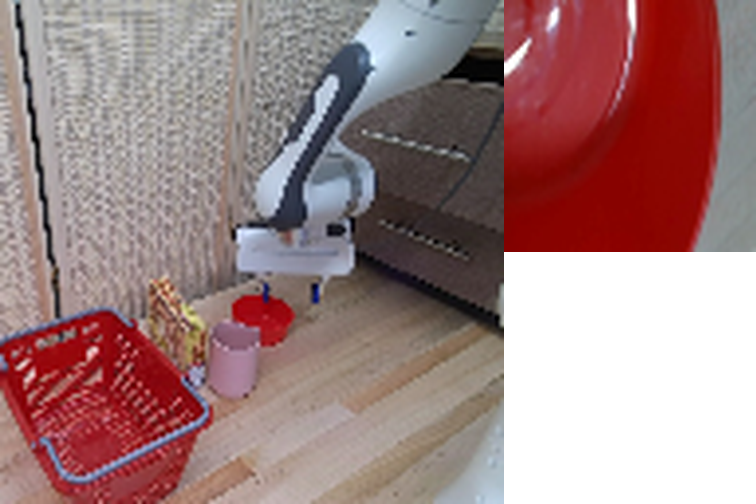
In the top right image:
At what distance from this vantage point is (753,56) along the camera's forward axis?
0.14m

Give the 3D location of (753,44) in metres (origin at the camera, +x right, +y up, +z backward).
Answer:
(0.035, 0.017, -0.134)

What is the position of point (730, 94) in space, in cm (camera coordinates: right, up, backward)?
(3.0, 0.7, -13.9)

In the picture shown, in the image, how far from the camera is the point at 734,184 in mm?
151

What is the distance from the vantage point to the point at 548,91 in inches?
5.40

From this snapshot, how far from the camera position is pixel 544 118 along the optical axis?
0.452 ft

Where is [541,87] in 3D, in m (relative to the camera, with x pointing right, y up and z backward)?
(-0.025, 0.008, -0.137)

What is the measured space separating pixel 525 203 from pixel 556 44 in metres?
0.03

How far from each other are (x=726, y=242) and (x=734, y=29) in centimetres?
5.7

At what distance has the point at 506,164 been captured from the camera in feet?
0.46

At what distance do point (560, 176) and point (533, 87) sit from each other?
0.02 metres

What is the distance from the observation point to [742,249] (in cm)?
16.0

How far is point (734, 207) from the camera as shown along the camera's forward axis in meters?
0.15

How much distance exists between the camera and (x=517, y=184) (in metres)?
0.14

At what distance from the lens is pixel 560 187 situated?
136 millimetres
